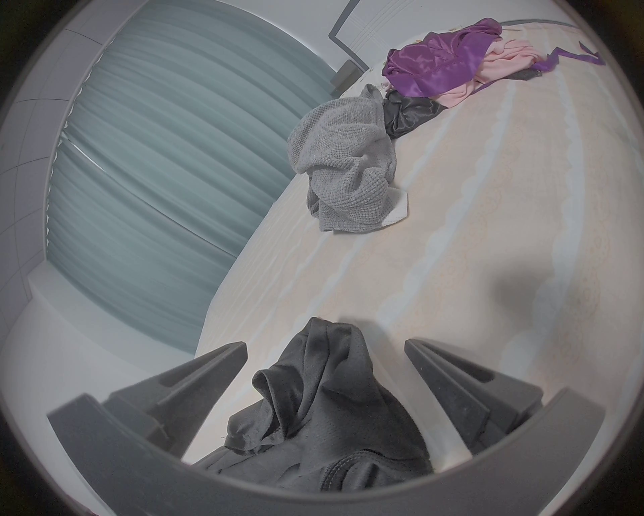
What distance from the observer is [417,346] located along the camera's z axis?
0.251ft

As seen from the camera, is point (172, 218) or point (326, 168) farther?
point (172, 218)

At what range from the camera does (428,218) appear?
12.1cm

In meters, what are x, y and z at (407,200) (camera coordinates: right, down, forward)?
(0.080, -0.054, 0.148)

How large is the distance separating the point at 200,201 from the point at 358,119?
1.36 metres

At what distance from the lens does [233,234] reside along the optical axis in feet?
4.29

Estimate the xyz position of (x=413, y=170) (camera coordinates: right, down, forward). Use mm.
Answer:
(100, -97, 164)

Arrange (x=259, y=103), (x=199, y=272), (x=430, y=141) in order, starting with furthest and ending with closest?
(x=199, y=272) → (x=259, y=103) → (x=430, y=141)

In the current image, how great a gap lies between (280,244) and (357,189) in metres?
0.28

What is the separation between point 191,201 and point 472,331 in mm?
1552

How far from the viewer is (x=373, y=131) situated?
7.38 inches

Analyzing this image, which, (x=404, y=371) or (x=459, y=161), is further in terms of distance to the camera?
(x=459, y=161)

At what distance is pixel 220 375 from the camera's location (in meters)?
0.06

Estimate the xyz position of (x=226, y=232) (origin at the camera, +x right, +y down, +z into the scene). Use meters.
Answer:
(-0.766, -0.206, 1.283)

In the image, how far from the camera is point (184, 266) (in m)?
1.29

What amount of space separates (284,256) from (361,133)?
238 mm

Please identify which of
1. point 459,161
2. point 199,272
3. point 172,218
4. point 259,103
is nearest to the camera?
point 459,161

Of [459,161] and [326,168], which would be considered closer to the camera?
[459,161]

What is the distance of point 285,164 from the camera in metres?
1.19

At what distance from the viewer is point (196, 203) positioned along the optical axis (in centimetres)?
111.2

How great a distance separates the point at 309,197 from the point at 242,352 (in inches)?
10.45

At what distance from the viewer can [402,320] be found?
10.0 centimetres

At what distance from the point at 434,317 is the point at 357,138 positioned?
7.65 inches
